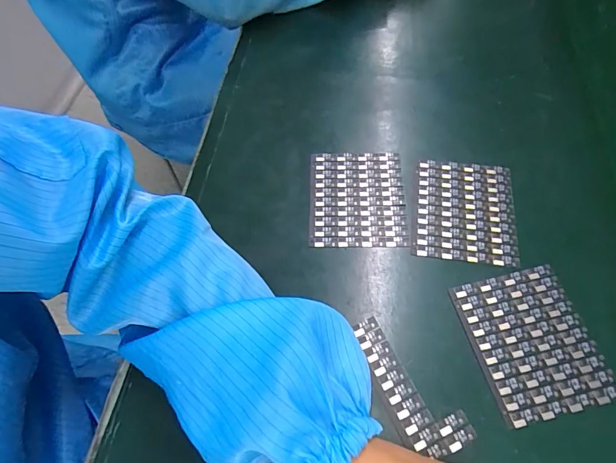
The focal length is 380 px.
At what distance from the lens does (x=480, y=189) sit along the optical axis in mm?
340

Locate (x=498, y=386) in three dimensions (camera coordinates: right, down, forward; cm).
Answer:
(13.2, 10.7, 26.4)

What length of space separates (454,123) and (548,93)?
103 millimetres

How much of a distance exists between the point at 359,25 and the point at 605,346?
0.421 metres

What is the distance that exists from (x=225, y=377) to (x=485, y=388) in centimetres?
18.0

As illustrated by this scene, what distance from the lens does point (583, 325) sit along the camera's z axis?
0.280m

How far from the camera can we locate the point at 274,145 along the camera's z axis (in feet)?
1.262

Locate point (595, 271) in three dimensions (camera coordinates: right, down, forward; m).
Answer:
(0.229, 0.032, 0.304)

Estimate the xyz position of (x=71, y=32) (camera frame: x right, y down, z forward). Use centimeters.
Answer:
(-37.1, -31.1, 60.0)

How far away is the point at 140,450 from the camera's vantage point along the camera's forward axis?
258mm

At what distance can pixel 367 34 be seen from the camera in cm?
46.6

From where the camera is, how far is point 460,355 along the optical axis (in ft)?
0.903

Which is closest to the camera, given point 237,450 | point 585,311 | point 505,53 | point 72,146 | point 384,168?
point 237,450

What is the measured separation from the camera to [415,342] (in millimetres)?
283

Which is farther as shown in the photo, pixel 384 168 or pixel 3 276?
pixel 384 168

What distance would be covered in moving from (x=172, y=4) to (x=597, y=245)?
2.175ft

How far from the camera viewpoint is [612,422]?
25.0 centimetres

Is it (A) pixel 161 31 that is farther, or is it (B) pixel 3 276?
(A) pixel 161 31

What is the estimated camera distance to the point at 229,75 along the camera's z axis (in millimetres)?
441

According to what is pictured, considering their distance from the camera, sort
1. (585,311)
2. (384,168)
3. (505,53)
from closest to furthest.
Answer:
(585,311)
(384,168)
(505,53)

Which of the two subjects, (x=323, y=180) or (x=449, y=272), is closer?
(x=449, y=272)

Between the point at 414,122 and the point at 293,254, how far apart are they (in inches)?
7.42

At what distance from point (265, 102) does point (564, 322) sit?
13.32 inches
